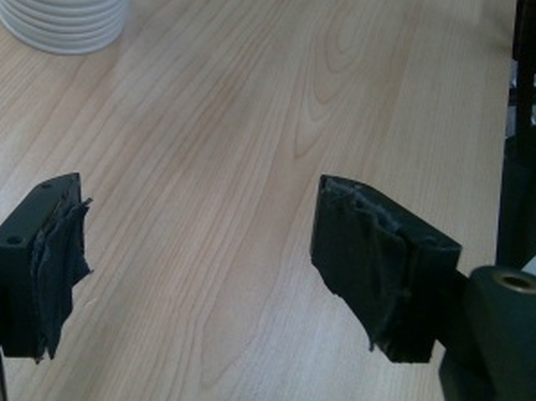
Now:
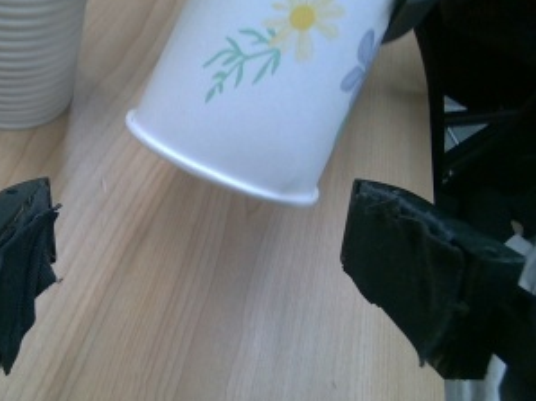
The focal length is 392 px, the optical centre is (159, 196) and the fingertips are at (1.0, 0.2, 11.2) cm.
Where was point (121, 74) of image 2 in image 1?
[174, 8]
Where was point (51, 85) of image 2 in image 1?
[103, 17]
